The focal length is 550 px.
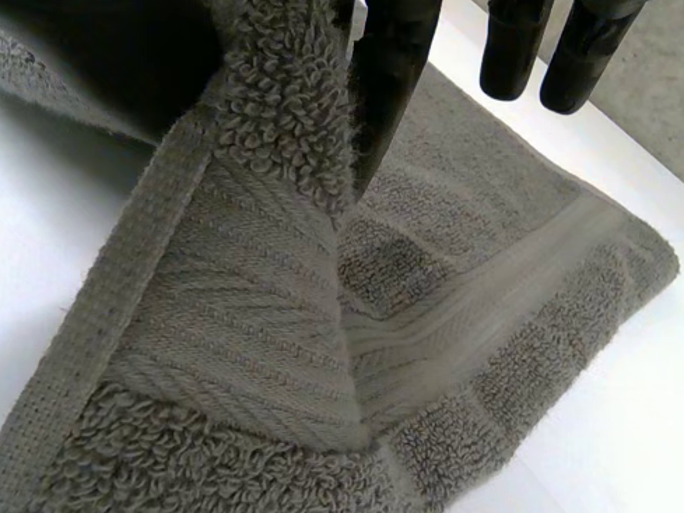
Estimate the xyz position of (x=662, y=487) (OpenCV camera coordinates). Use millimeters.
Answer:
(132, 95, 226)

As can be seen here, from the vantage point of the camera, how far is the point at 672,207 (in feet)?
1.711

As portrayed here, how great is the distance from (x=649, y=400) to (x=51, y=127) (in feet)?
0.926

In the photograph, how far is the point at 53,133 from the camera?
186 mm

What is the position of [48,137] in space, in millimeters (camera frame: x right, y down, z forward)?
(-99, -40, 184)

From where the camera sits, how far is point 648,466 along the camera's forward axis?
0.755 feet

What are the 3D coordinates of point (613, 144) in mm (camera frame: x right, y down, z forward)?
(281, -116, 574)

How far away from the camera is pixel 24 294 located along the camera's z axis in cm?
14.7

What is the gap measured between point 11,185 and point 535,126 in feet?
1.373

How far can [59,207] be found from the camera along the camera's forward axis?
0.169 meters

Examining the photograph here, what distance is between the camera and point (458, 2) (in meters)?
0.671

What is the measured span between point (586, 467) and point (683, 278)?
0.251 m

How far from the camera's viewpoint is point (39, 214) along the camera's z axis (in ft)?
0.540

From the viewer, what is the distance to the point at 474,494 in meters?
0.169

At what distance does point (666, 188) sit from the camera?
565 mm
